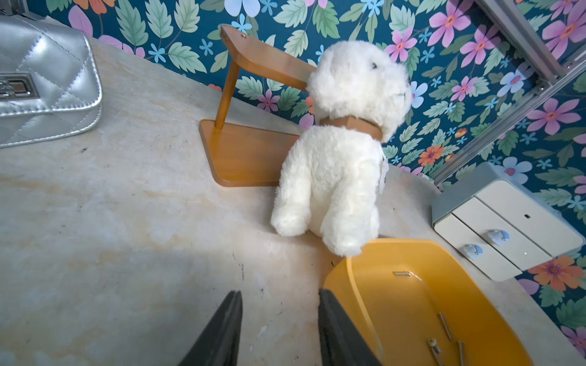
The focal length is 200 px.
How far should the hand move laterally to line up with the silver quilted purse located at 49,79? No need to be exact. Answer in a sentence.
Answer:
With respect to the gripper tips, the lateral displacement of the silver quilted purse located at 49,79 is 0.21 m to the left.
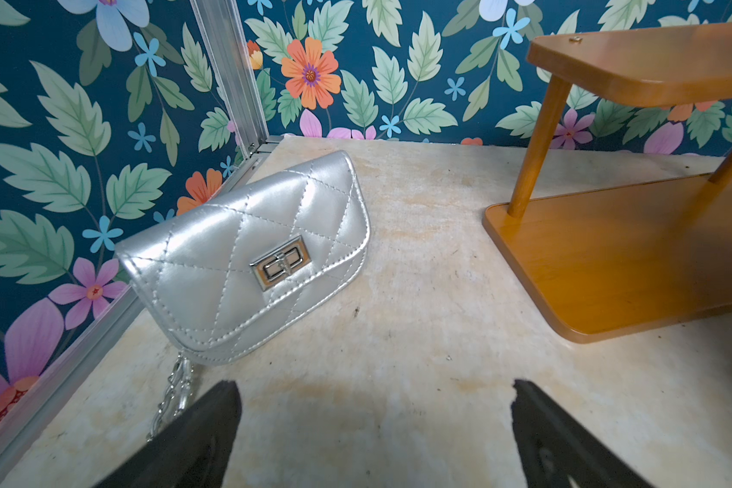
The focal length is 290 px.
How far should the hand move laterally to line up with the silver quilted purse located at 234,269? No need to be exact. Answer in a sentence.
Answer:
With respect to the gripper tips, the lateral displacement of the silver quilted purse located at 234,269 is 0.08 m to the left.
